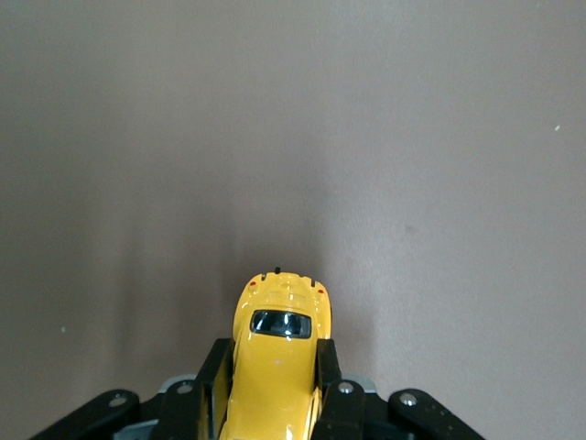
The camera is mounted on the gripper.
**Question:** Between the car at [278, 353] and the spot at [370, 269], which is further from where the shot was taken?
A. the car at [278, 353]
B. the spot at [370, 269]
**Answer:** B.

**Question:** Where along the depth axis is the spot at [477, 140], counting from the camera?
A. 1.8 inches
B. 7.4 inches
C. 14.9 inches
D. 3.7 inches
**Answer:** B.

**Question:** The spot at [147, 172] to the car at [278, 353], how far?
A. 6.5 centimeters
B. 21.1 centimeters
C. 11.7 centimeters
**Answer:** C.

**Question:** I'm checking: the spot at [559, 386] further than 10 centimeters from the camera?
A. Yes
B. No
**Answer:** A.

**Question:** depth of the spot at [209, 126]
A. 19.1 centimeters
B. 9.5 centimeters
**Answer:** A.

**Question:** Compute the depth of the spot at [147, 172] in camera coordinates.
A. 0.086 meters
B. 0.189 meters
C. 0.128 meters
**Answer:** B.

